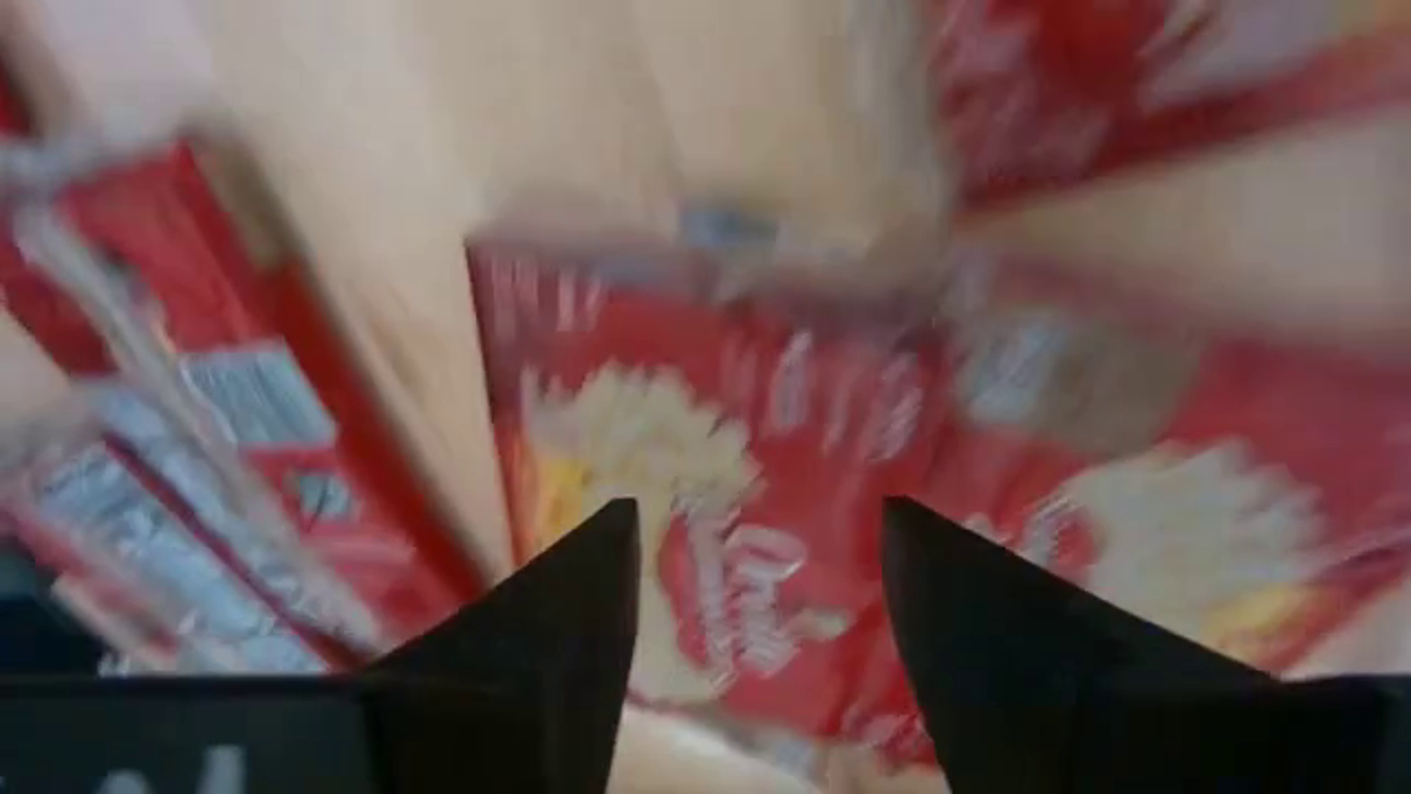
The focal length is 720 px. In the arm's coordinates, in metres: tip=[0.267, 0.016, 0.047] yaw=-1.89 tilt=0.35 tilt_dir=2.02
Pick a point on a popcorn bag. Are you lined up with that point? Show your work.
Popcorn bag: at (340, 548)
Going straight down, the gripper lands at: (825, 315)
Offset right in the image ≈ -0.147 m
Offset up in the image ≈ -0.096 m
Image right, in the arm's axes = (cos(yaw), sin(yaw)) = (cos(-1.89), sin(-1.89)) = (-0.314, -0.949)
Image up, in the arm's axes = (-sin(yaw), cos(yaw)) = (0.949, -0.314)
Move = offset right × image right + offset up × image up = -0.147 × (-0.314, -0.949) + (-0.096) × (0.949, -0.314) = (-0.045, 0.170) m
New position = tip + move = (0.267, 0.016) + (-0.045, 0.170) = (0.222, 0.186) m
Length of the move = √((-0.045)² + 0.170²) = 0.176 m
Lined up (within 0.02 m)? 0.176 ≥ 0.02, so no
